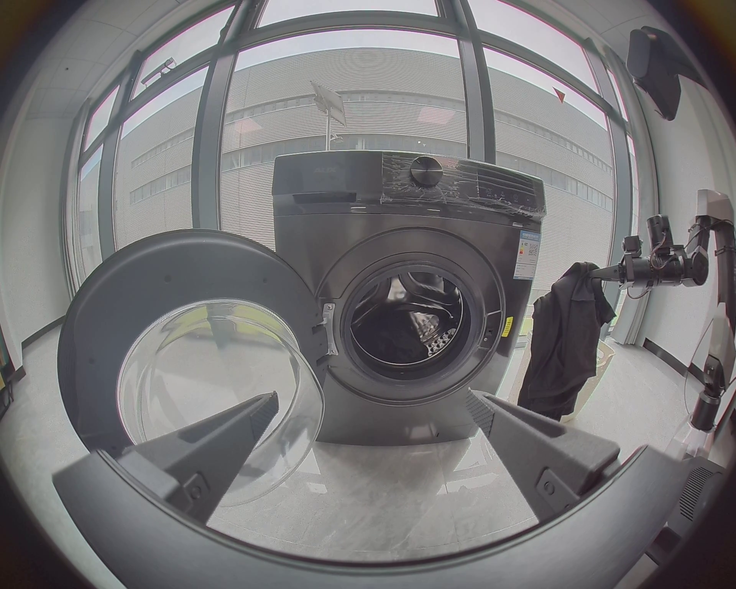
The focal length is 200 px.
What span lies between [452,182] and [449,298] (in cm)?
48.7

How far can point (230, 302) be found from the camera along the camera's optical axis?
0.231m

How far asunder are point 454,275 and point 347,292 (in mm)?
228

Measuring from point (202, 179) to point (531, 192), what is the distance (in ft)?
4.581

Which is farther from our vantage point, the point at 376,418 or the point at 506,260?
the point at 376,418

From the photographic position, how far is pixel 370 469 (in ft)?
1.653

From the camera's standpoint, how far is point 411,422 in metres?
0.532

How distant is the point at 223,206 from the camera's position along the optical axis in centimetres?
95.3

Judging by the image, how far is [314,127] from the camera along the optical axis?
2.691 ft

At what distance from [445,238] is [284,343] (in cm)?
34.3

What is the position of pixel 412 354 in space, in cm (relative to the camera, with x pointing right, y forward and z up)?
(13.4, 56.8, -17.8)

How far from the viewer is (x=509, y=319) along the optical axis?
1.379ft

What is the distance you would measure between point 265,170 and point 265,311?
102.8 centimetres

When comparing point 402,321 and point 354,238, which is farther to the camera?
point 402,321

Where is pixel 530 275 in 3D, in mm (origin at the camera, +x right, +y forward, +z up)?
(382, 385, 45)

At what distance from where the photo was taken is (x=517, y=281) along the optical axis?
391 millimetres

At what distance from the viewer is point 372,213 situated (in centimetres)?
35.7

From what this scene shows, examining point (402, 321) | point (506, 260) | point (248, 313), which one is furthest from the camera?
point (402, 321)

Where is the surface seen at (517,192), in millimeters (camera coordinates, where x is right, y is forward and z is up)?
(314, 326, 213)

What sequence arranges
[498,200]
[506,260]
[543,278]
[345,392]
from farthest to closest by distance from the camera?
[543,278] → [345,392] → [506,260] → [498,200]

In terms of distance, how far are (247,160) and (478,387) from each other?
4.804ft

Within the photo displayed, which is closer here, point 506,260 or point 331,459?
point 506,260

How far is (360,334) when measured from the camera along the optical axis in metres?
0.653
